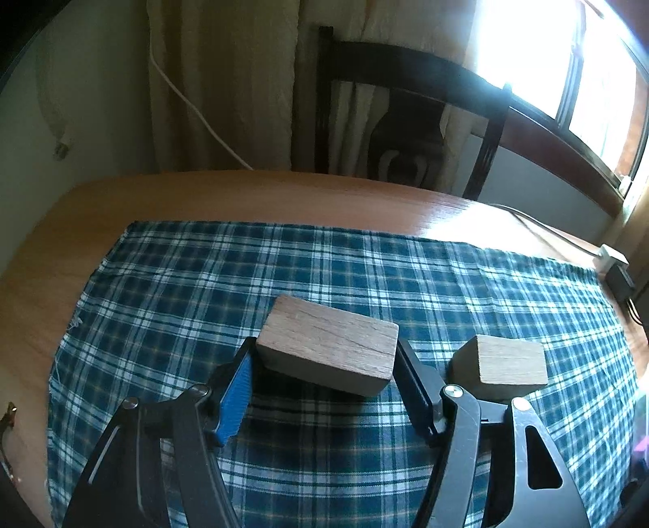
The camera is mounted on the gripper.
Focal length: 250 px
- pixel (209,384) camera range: 77 mm
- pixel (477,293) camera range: 175 mm
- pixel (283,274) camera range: 169 mm
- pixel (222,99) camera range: 364 mm
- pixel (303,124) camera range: 410 mm
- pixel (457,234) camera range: 229 mm
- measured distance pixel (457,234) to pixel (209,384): 248 mm
